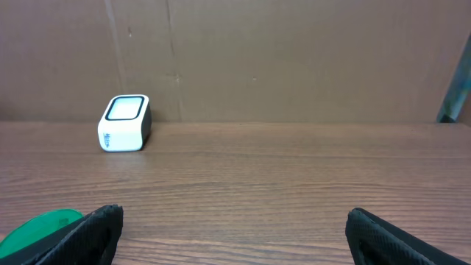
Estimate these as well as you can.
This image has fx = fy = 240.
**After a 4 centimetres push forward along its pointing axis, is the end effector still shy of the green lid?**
Yes.

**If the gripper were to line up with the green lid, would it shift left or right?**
Left.

